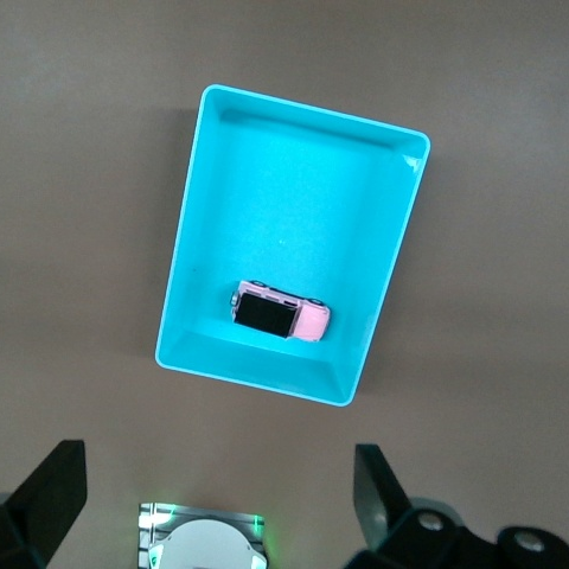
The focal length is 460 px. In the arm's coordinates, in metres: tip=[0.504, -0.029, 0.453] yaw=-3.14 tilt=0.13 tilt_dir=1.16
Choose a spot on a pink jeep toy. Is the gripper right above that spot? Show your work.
Pink jeep toy: at (281, 312)
Going straight down, the gripper lands at: (260, 253)
Offset right in the picture ≈ 0.028 m
Offset up in the picture ≈ -0.067 m
Picture right, in the arm's axes = (cos(yaw), sin(yaw)) = (cos(-3.14), sin(-3.14)) = (-1.000, -0.002)
Picture up, in the arm's axes = (-sin(yaw), cos(yaw)) = (0.002, -1.000)
Move = offset right · picture right + offset up · picture up = 0.028 · (-1.000, -0.002) + (-0.067) · (0.002, -1.000) = (-0.028, 0.067) m
Target = tip + move = (0.504, -0.029) + (-0.028, 0.067) = (0.476, 0.038) m
Distance to move = √((-0.028)² + 0.067²) = 0.073 m
Lined up (within 0.02 m)? 0.073 ≥ 0.02, so no
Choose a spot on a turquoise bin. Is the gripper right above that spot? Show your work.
Turquoise bin: at (287, 202)
Going straight down, the gripper lands at: (260, 253)
Offset right in the picture ≈ 0.035 m
Offset up in the picture ≈ 0.066 m
Picture right, in the arm's axes = (cos(yaw), sin(yaw)) = (cos(-3.14), sin(-3.14)) = (-1.000, -0.002)
Picture up, in the arm's axes = (-sin(yaw), cos(yaw)) = (0.002, -1.000)
Move = offset right · picture right + offset up · picture up = 0.035 · (-1.000, -0.002) + 0.066 · (0.002, -1.000) = (-0.035, -0.066) m
Target = tip + move = (0.504, -0.029) + (-0.035, -0.066) = (0.469, -0.095) m
Distance to move = √((-0.035)² + (-0.066)²) = 0.075 m
Lined up (within 0.02 m)? 0.075 ≥ 0.02, so no
